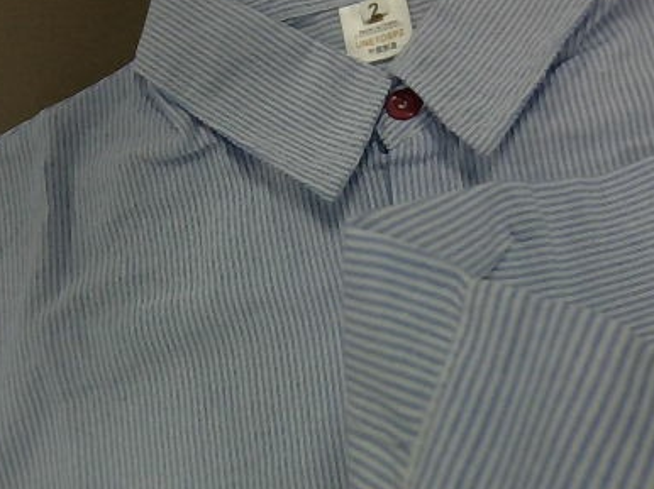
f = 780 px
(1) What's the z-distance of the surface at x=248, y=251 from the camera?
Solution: 11.5 inches from the camera.
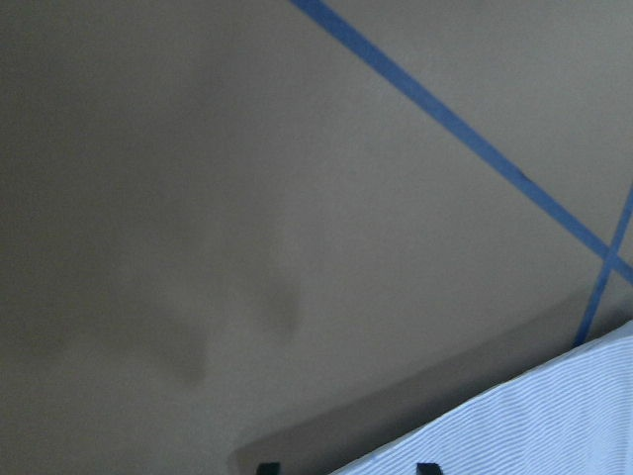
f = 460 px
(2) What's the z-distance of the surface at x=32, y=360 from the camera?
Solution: 5.8 inches from the camera.
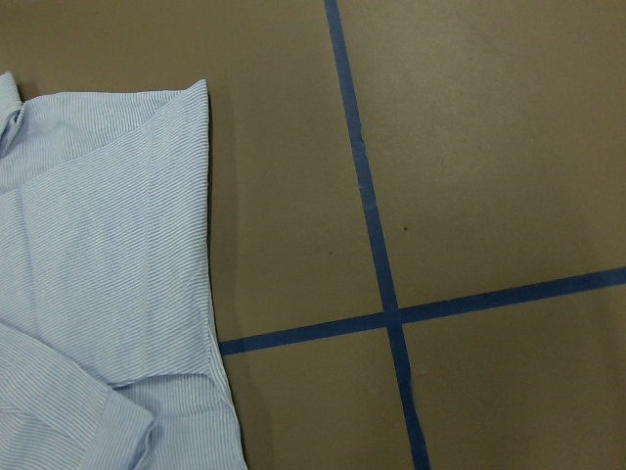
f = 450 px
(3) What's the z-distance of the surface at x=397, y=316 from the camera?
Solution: 11.8 inches from the camera.
